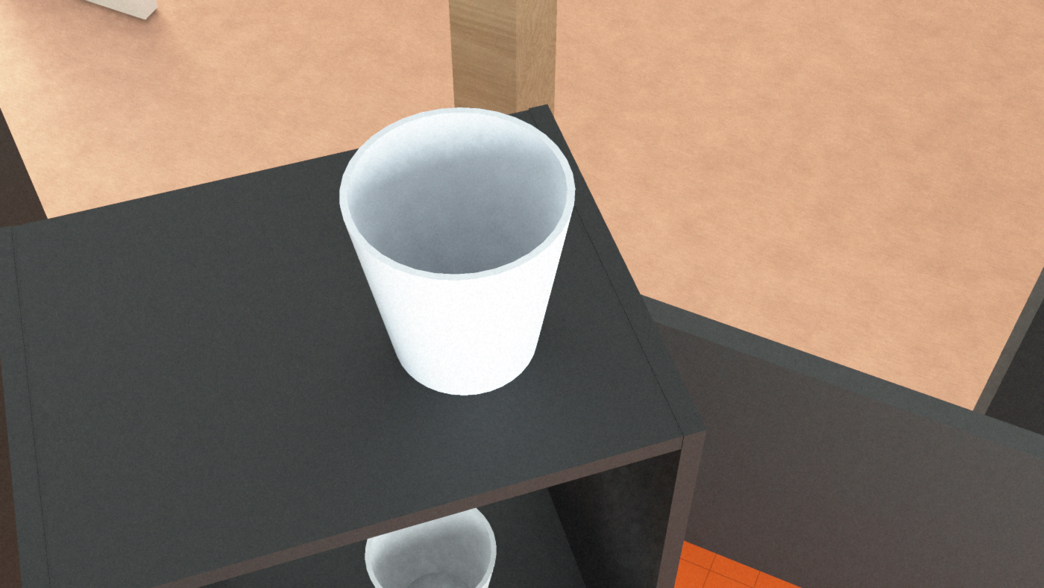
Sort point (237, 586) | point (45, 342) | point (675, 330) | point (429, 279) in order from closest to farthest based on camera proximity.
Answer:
1. point (429, 279)
2. point (45, 342)
3. point (237, 586)
4. point (675, 330)

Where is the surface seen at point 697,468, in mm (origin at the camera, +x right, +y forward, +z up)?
(77, 569, -77)

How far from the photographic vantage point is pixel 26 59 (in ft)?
8.914

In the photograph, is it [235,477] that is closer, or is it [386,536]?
[235,477]

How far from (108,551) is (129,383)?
8.0 centimetres

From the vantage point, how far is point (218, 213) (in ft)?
2.039

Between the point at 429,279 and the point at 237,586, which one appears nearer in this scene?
the point at 429,279

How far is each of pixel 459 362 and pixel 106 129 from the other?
7.340 feet

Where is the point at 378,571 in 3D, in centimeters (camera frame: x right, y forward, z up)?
(-8.6, 77.8, -16.6)

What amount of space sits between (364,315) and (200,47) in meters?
2.303

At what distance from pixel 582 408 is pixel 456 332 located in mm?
75

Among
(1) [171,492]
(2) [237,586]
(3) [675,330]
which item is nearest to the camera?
(1) [171,492]

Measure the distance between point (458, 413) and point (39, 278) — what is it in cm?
20.8

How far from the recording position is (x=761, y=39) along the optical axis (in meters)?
2.758

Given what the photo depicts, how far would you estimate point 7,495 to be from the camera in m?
1.428

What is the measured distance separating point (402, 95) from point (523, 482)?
7.170 ft

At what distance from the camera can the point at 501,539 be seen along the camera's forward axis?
85.8 centimetres

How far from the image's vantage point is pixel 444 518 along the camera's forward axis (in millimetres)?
799

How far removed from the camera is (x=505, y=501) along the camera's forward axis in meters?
0.875

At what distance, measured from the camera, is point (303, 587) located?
32.91 inches

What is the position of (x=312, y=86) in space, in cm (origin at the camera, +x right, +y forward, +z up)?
(-42.9, 266.5, 42.4)

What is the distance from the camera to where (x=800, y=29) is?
277.7 centimetres
